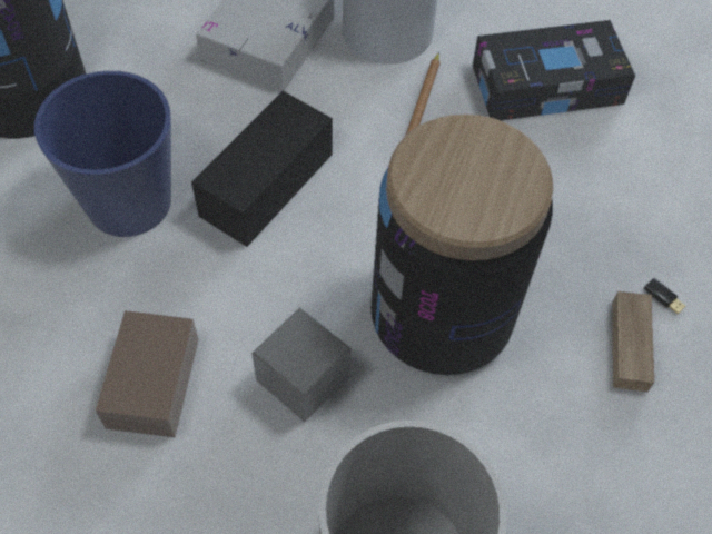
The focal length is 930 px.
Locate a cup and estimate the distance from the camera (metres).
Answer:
(108, 138), 0.594 metres

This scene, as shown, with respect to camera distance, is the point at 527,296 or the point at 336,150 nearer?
the point at 527,296

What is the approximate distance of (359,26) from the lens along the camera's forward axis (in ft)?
2.149

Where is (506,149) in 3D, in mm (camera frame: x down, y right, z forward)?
(-58, 74, 459)

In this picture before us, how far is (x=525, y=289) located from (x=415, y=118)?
7.52 inches

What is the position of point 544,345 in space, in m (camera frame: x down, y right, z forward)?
(0.047, 0.113, 0.559)

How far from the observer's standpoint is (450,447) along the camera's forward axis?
0.427 meters

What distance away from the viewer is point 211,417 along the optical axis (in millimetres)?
531

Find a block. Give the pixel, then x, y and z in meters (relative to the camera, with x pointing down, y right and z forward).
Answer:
(302, 364), at (0.053, -0.029, 0.507)

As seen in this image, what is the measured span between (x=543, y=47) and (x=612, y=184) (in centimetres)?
10.7

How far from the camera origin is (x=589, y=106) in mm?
654

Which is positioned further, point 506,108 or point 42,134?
point 506,108

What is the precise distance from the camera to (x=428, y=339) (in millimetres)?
508

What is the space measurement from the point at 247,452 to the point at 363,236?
0.159 metres

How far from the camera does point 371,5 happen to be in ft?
2.075

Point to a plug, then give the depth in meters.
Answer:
(664, 295), 0.573 meters

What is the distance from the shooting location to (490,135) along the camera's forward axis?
46.4 centimetres

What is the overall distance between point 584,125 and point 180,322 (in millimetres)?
313

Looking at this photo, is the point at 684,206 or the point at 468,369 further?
the point at 684,206

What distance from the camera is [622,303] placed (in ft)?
1.839
